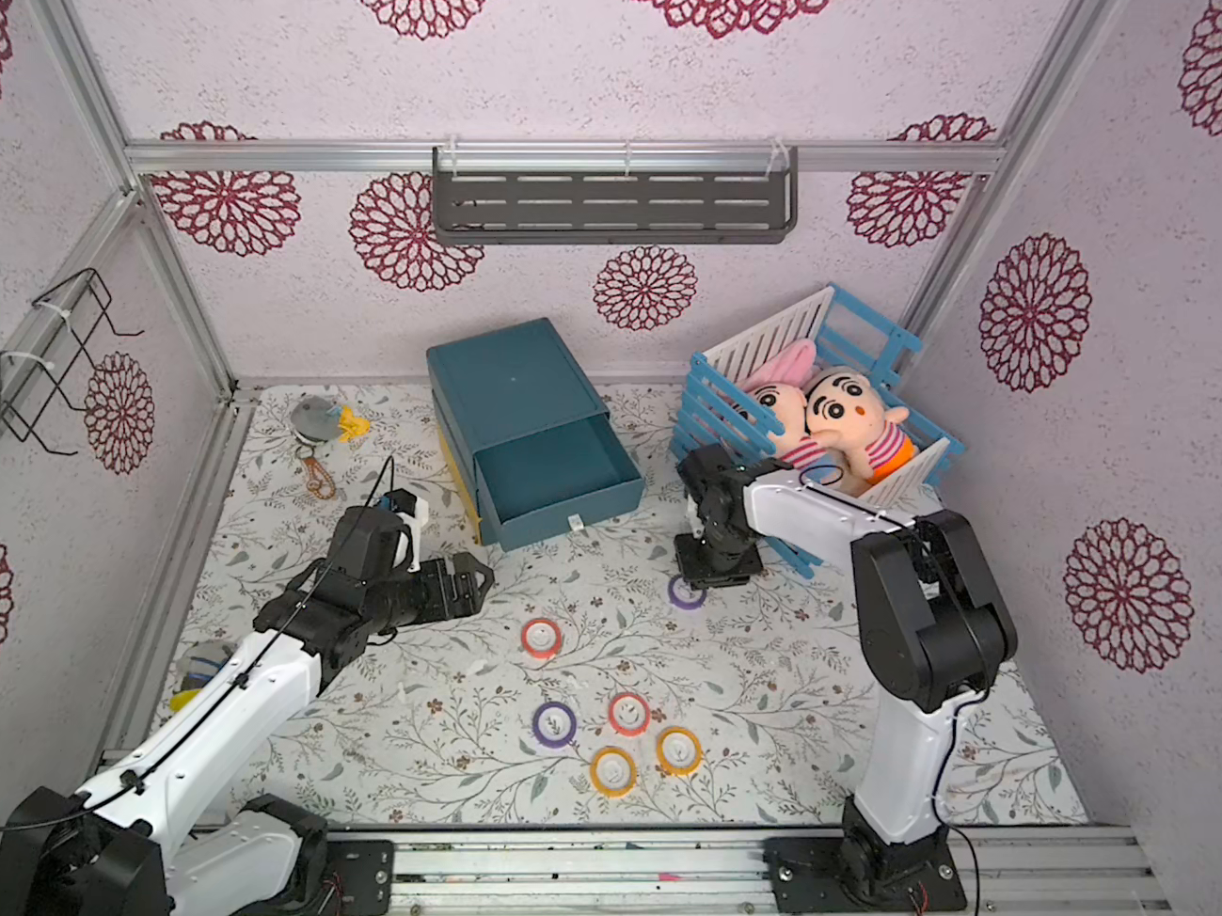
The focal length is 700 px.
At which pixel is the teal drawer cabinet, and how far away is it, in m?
(531, 443), 0.864 m
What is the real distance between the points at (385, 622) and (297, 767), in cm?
28.6
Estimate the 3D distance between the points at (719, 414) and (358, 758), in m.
0.651
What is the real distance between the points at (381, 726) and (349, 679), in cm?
7.6
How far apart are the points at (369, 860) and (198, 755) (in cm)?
39.7
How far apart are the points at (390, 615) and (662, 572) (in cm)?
44.8
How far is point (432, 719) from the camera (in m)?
0.871
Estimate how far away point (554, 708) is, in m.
0.871
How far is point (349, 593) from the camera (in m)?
0.640
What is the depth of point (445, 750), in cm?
84.7
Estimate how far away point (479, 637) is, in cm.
94.1
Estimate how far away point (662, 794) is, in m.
0.814
